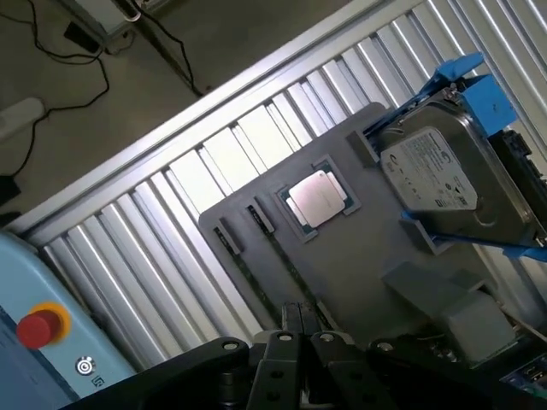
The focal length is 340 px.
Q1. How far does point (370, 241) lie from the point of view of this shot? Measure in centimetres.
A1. 31.7

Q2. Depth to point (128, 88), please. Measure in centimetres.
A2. 119.1

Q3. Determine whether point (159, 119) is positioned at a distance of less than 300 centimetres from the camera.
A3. yes

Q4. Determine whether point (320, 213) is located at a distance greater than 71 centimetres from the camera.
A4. no

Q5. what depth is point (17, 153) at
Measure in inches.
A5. 47.6

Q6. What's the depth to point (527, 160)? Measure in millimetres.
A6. 168

